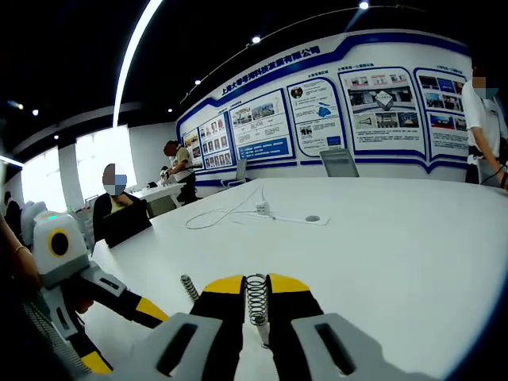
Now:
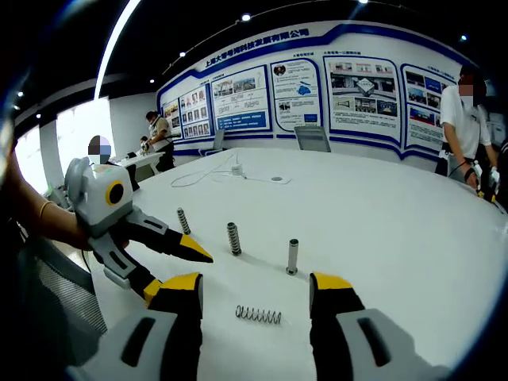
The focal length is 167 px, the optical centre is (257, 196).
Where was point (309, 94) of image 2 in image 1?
[330, 115]
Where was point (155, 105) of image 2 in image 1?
[175, 134]
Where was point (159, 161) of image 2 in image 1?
[180, 192]
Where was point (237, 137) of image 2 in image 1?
[260, 166]
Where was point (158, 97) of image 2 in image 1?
[177, 126]
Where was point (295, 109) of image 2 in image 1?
[317, 133]
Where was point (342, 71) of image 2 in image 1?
[359, 87]
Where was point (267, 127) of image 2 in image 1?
[290, 154]
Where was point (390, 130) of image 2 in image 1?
[414, 143]
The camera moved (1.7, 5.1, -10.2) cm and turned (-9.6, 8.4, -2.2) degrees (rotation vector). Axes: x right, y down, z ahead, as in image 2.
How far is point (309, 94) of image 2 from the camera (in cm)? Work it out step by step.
In image 1: (330, 115)
Lens distortion: too large to triangulate
Depth ≈ 180.7 cm
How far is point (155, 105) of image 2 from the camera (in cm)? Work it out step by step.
In image 1: (175, 134)
Lens distortion: too large to triangulate
Depth ≈ 367.6 cm
